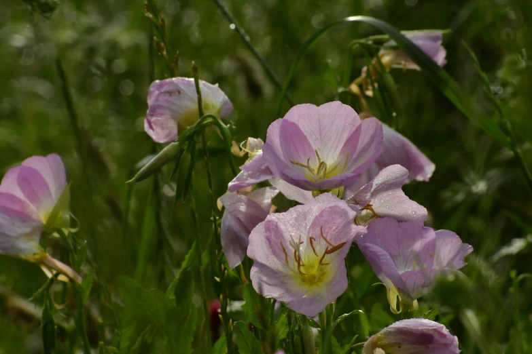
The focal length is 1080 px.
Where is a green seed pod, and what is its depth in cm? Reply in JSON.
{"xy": [157, 162], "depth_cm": 44.1}
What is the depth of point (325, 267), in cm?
41.8
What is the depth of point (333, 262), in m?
0.414
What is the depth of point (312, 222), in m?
0.410
